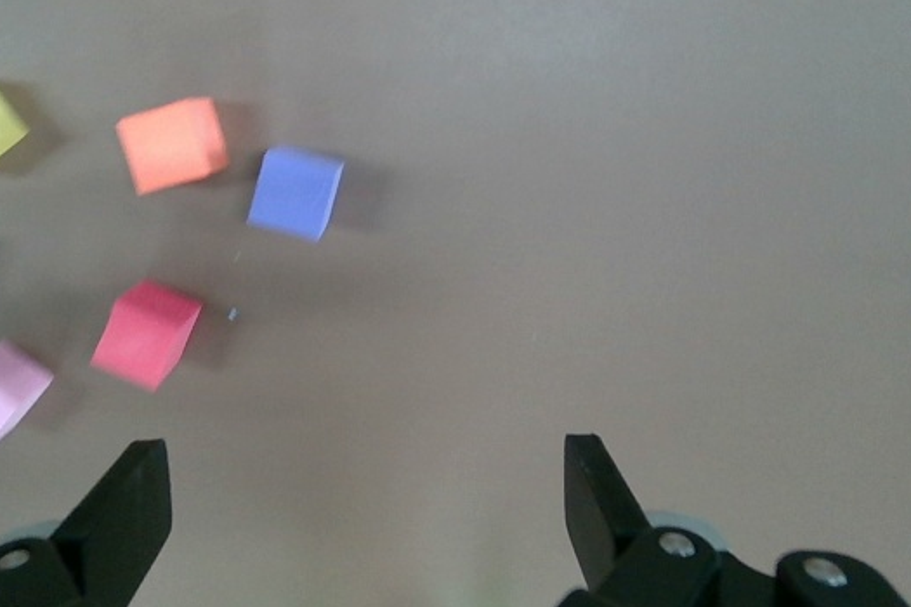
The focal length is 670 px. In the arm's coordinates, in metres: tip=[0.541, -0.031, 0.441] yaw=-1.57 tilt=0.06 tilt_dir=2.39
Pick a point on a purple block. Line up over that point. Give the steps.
Purple block: pixel (295, 191)
Going straight down, the gripper lands at: (414, 192)
Offset right in the image ≈ -0.094 m
Offset up in the image ≈ 0.010 m
Image right, in the arm's axes = (cos(yaw), sin(yaw)) = (cos(-1.57), sin(-1.57)) = (0.001, -1.000)
Image up, in the arm's axes = (-sin(yaw), cos(yaw)) = (1.000, 0.001)
Move = offset right × image right + offset up × image up = -0.094 × (0.001, -1.000) + 0.010 × (1.000, 0.001) = (0.010, 0.094) m
Target = tip + move = (0.541, -0.031) + (0.010, 0.094) = (0.551, 0.063) m
Length of the move = √(0.010² + 0.094²) = 0.095 m
Lined up before moving (within 0.02 m)? 0.095 ≥ 0.02, so no
